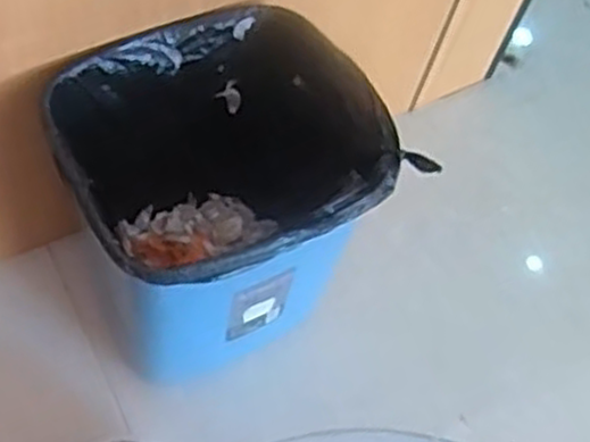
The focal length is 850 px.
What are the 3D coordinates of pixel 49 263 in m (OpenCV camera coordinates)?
(-0.251, 0.043, 0.849)

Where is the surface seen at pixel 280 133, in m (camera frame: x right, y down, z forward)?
(-0.015, -0.085, 0.831)

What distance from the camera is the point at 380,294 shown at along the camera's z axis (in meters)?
0.97

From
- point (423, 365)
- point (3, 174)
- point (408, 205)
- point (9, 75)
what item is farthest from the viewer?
point (408, 205)

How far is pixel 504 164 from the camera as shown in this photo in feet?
3.51

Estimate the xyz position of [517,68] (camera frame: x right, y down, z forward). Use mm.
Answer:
(292, -201, 1165)

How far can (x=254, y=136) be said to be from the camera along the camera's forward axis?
828 millimetres

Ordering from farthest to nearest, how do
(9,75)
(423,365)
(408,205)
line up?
1. (408,205)
2. (423,365)
3. (9,75)

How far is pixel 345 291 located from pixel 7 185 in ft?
1.28

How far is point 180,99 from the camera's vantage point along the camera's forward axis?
758 mm

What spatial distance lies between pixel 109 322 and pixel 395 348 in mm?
306

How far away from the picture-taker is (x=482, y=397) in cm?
88.7

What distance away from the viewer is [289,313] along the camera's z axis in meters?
0.85

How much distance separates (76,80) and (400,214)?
467mm

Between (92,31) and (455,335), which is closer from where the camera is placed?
(92,31)

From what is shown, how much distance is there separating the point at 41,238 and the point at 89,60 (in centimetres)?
27.0

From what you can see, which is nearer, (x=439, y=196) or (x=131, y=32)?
(x=131, y=32)

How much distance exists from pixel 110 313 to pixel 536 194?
0.53m

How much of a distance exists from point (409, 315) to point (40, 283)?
15.75 inches

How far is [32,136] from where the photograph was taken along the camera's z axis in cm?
74.8

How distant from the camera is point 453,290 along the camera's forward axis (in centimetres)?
96.8

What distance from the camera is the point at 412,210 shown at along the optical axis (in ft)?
3.37

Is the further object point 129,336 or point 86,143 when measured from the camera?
point 129,336
